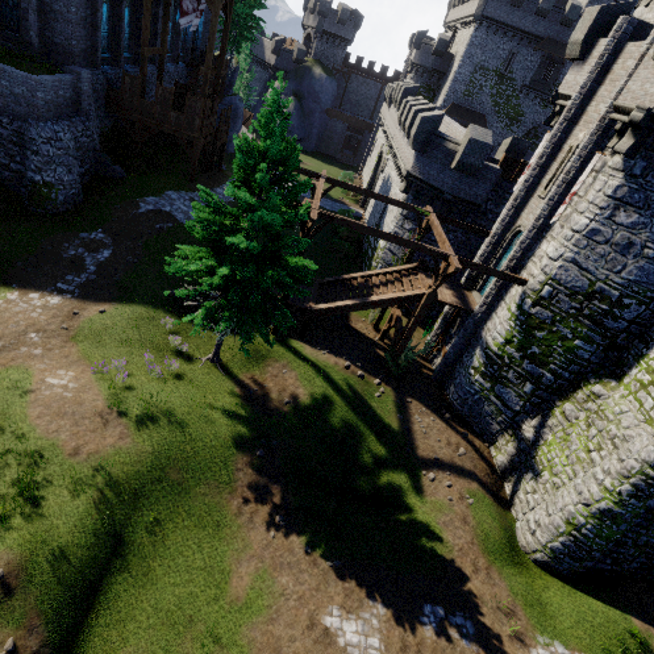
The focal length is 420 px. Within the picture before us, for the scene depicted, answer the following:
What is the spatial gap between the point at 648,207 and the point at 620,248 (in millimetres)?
1472

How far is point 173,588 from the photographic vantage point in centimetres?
1136

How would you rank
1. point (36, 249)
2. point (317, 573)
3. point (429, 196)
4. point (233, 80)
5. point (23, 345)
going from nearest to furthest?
point (317, 573) → point (23, 345) → point (36, 249) → point (429, 196) → point (233, 80)

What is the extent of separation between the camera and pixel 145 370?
1686cm

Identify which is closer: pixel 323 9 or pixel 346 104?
pixel 323 9

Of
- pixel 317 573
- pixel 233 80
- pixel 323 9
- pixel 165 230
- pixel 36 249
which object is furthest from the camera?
pixel 323 9

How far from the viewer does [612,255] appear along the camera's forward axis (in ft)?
53.1

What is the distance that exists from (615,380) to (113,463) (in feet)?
60.6

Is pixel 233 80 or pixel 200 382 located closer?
pixel 200 382

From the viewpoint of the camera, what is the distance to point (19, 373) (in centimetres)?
1503

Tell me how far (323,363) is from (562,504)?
10.8 meters

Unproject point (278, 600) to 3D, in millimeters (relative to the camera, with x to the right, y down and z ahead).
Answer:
(-1455, 8031, 11954)

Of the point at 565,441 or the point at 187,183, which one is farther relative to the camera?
the point at 187,183

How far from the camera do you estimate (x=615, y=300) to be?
16.4m

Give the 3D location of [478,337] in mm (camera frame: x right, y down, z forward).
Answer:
(7333, 556, 21293)

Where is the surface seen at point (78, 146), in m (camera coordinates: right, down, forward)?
(-14.02, -10.10, 23.06)

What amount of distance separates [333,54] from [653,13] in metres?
48.8

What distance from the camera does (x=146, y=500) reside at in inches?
499

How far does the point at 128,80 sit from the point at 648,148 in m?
26.8

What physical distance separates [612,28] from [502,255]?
9.75m

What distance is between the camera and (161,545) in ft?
39.7

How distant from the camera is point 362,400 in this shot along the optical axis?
1924cm

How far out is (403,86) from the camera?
3749 cm
